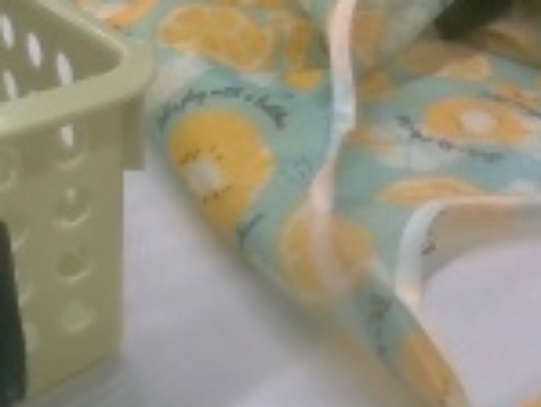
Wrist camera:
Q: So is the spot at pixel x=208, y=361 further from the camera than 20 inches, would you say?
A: no
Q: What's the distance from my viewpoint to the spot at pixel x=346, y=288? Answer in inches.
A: 8.3 inches
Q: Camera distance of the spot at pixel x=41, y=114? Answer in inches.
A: 5.7 inches
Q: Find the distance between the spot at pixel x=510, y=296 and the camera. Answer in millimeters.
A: 235 millimeters
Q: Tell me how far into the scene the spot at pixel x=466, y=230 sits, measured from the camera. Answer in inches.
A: 10.2 inches
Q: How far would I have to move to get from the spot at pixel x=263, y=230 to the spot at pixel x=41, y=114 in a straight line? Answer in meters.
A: 0.101 meters
